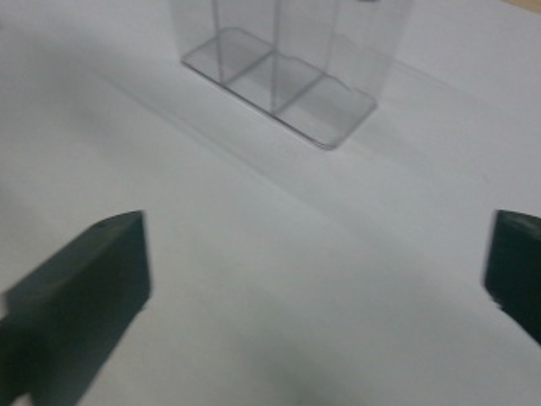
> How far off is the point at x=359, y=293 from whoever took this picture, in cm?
16.4 cm
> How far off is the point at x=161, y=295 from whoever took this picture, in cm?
16.1 cm
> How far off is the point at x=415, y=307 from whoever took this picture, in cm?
16.1 cm
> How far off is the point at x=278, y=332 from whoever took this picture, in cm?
15.4 cm
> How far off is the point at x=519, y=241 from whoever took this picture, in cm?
8.0 cm
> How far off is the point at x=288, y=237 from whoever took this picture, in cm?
17.9 cm
